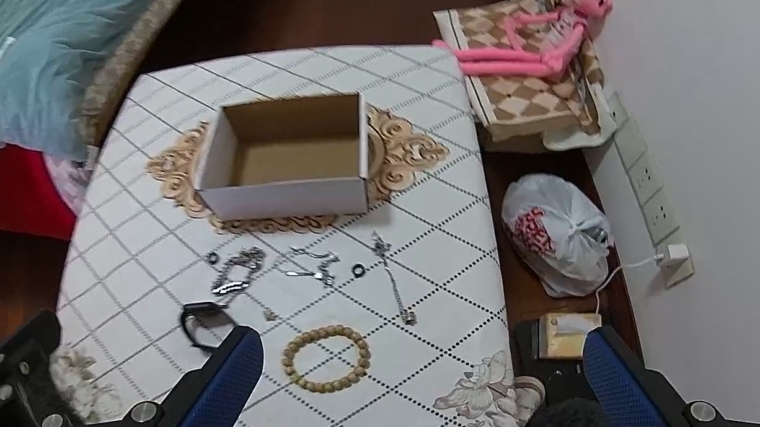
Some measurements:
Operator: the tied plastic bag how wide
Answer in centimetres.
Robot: 19.9 centimeters
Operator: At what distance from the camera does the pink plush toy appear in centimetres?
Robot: 75.6 centimeters
